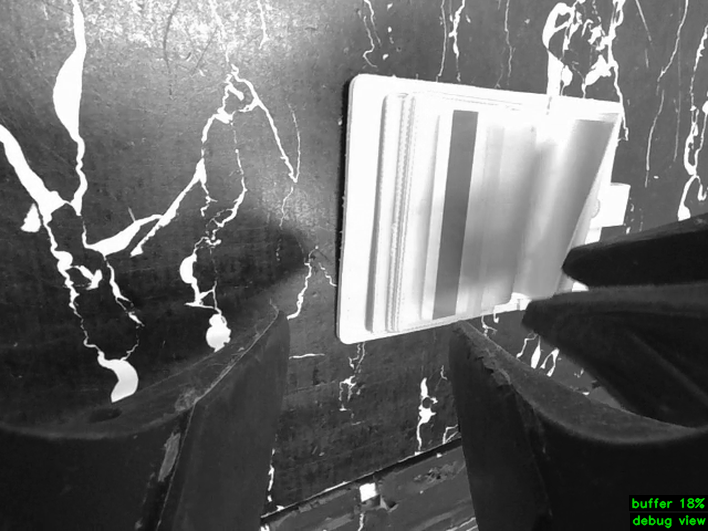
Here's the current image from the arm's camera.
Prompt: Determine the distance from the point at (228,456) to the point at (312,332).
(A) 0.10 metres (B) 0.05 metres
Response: (A)

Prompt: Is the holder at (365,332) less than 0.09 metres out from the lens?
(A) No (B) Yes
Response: (A)

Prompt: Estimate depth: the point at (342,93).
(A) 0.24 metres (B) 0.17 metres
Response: (B)

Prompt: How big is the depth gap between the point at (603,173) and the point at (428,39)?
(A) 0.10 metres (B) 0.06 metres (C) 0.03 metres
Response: (B)

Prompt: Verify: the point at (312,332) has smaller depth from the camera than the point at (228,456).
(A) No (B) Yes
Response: (A)

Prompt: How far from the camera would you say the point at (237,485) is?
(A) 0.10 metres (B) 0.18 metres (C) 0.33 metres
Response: (A)

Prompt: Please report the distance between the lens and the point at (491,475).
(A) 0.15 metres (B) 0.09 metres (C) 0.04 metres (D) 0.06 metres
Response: (B)

